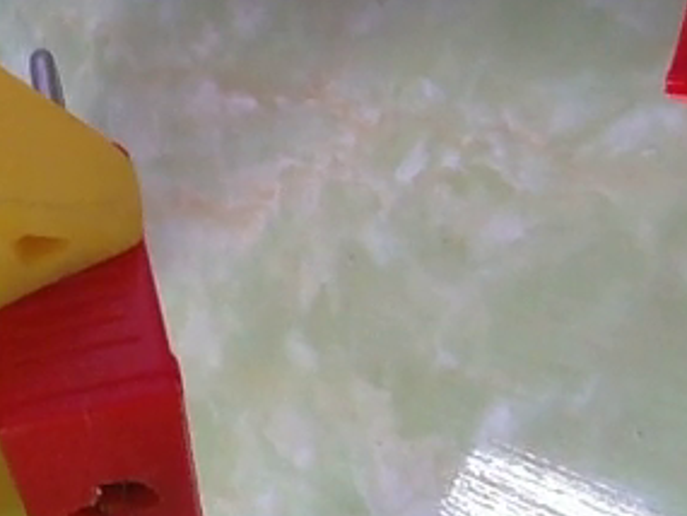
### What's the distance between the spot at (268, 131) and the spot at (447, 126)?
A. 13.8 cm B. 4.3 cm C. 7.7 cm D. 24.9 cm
C

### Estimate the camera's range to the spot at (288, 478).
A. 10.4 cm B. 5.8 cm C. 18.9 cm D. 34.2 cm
D

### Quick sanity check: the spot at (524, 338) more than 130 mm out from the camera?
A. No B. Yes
B

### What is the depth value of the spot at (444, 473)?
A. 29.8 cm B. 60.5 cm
A

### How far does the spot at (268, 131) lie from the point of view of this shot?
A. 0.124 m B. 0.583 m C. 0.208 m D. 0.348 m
D

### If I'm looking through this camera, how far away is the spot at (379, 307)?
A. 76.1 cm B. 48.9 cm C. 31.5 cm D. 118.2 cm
C

